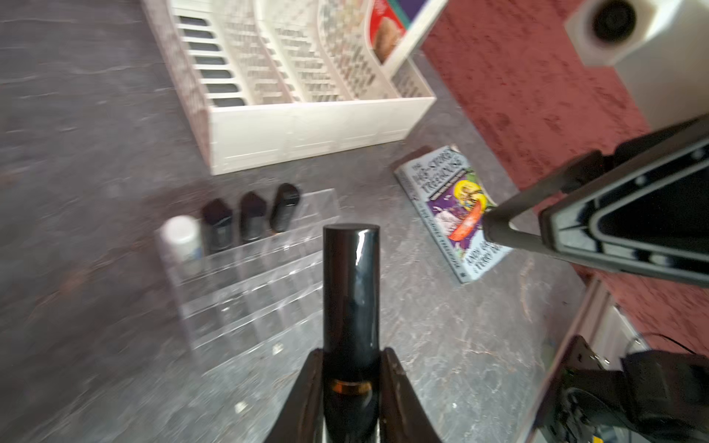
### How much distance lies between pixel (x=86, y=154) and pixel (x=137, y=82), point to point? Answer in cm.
10.3 cm

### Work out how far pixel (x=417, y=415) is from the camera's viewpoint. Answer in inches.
It's roughly 2.5 in from the lens.

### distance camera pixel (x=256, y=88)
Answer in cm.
It's 34.5 cm away.

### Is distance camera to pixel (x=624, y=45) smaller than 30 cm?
Yes.

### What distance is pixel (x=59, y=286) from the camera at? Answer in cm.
Around 19.0 cm.

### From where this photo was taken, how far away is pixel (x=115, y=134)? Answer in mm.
Maybe 251 mm.

